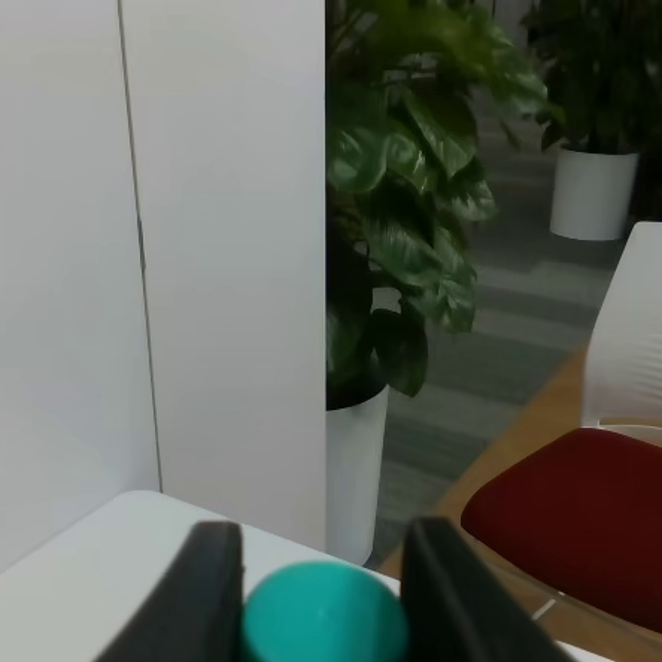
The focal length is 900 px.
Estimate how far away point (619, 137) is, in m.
3.873
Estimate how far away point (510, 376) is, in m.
2.883
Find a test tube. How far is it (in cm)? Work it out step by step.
Position in the image: (319, 640)
Edge pixels: (242, 638), (407, 638)
Apparent size = 407 - 242 = 165 px
Physical size ≈ 2.0 cm
Depth = focal length · physical size / apparent size = 900 · 2.0 / 165 = 10.9 cm
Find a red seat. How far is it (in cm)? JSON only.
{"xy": [637, 522], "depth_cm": 127.1}
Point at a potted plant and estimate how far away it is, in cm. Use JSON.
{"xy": [410, 224], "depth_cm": 143.8}
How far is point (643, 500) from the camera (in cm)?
132.5
